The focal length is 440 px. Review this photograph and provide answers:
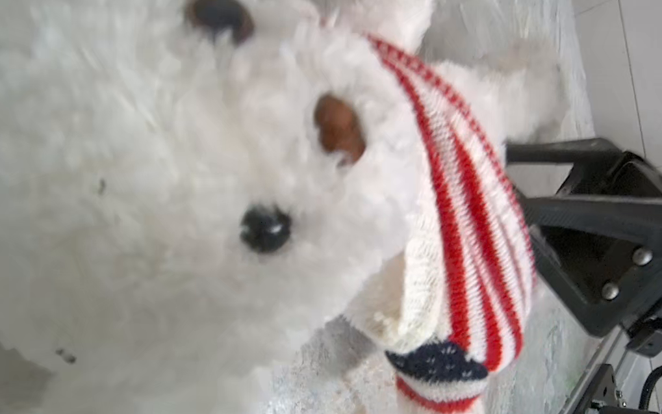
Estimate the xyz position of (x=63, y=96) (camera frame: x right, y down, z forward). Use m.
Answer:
(-0.057, -0.022, 0.100)

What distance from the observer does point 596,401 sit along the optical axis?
0.431 m

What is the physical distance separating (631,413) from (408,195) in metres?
0.436

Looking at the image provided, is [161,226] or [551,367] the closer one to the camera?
[161,226]

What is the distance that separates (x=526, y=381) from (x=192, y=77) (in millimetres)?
375

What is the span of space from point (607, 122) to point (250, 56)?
27.97 inches

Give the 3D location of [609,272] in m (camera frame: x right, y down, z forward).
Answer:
(0.133, 0.030, 0.197)

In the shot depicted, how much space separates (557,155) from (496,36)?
0.224 meters

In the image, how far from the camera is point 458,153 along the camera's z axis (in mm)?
141

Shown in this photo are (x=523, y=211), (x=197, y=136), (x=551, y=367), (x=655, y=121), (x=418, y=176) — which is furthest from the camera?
(x=655, y=121)

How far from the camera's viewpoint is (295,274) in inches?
4.27

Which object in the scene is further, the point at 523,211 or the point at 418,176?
the point at 523,211

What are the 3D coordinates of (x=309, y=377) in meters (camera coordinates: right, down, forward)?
(-0.010, 0.080, 0.214)

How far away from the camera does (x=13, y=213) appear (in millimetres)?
105

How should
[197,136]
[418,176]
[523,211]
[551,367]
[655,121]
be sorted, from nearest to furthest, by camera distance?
[197,136] → [418,176] → [523,211] → [551,367] → [655,121]

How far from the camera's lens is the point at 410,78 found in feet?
0.451

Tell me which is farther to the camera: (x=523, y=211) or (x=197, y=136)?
(x=523, y=211)

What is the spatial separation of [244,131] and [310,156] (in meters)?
0.016

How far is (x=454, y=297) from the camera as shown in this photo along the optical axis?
0.147m

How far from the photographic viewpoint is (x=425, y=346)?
0.153m

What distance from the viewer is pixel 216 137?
103mm

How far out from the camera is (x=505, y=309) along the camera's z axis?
0.509 feet
